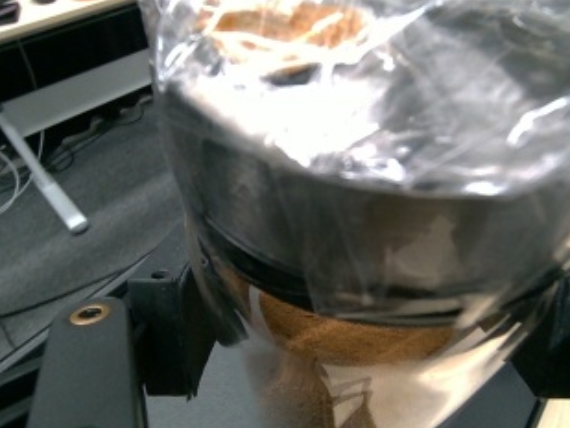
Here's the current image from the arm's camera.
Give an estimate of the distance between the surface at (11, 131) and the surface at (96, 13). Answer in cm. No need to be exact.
58
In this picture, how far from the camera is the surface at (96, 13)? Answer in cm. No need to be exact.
159
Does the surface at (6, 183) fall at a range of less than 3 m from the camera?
Yep
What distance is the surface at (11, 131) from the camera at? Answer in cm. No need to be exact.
166
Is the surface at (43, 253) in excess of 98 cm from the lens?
Yep
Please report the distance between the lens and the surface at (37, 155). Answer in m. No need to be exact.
1.88
